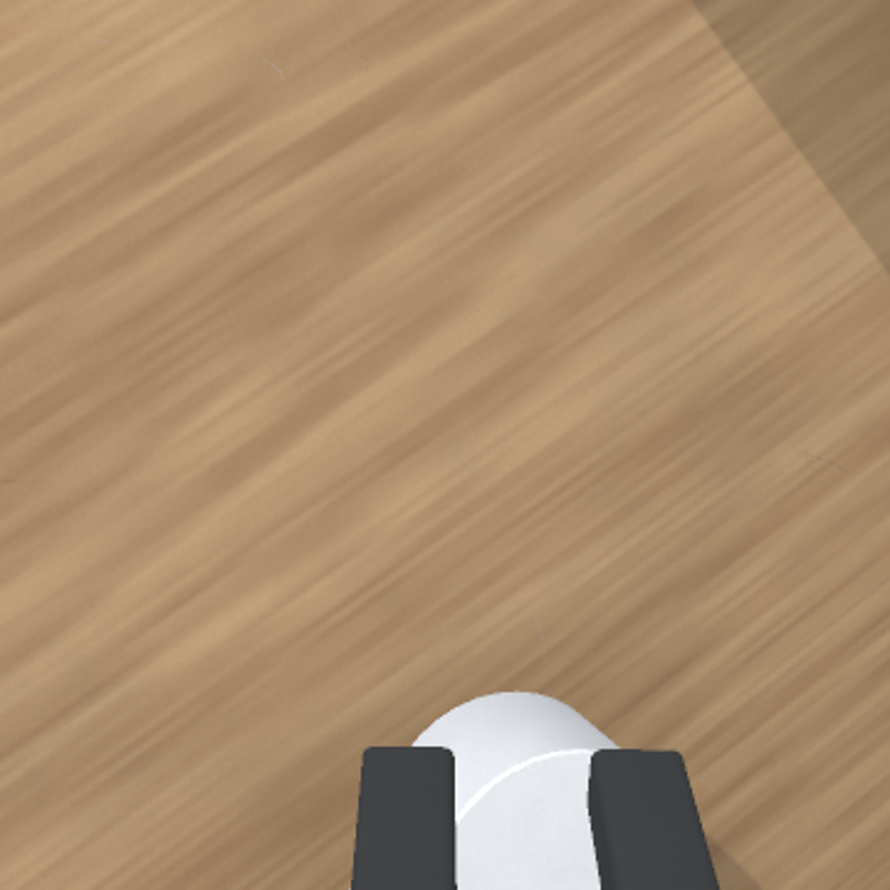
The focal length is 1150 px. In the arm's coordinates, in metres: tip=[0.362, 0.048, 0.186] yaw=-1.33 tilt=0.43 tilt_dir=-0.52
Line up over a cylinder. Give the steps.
Cylinder: pixel (520, 792)
Where the gripper would land: (289, 522)
Error right in the picture ≈ 0.041 m
Error up in the picture ≈ -0.051 m
Picture right, in the arm's axes = (cos(yaw), sin(yaw)) = (cos(-1.33), sin(-1.33)) = (0.238, -0.971)
Picture up, in the arm's axes = (-sin(yaw), cos(yaw)) = (0.971, 0.238)
Move = error right * picture right + error up * picture up = 0.041 * (0.238, -0.971) + (-0.051) * (0.971, 0.238) = (-0.040, -0.052) m
Goal = tip + move = (0.362, 0.048) + (-0.040, -0.052) = (0.322, -0.004) m
Distance to move = sqrt((-0.040)^2 + (-0.052)^2) = 0.066 m
Lined up before the move (within 0.02 m)? 0.066 >= 0.02, so no
